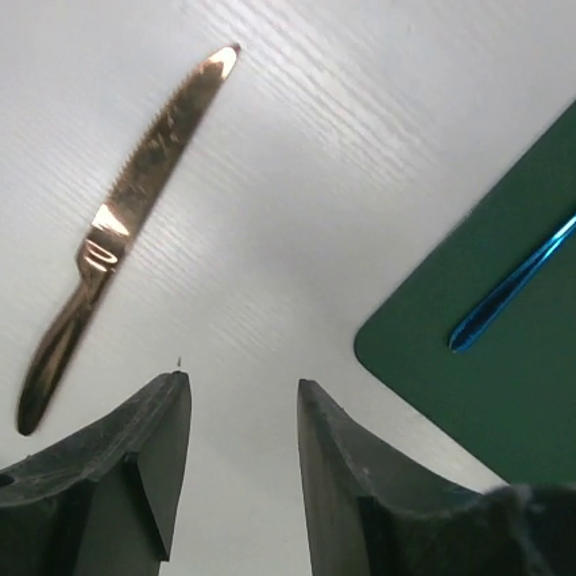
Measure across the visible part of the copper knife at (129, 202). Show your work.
True size ≈ 19.8 cm
Opposite edges: (17, 410), (210, 56)
Apparent size = sqrt((210 - 17)^2 + (410 - 56)^2) = 403 px
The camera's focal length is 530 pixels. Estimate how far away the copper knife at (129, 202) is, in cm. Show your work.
Distance from the camera = focal length * true size / apparent size = 530 * 19.8 / 403 = 26.0 cm
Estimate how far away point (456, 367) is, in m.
0.257
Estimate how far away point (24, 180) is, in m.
0.239
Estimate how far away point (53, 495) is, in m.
0.064
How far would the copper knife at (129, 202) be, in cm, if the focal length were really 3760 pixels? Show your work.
Distance from the camera = focal length * true size / apparent size = 3760 * 19.8 / 403 = 184.7 cm
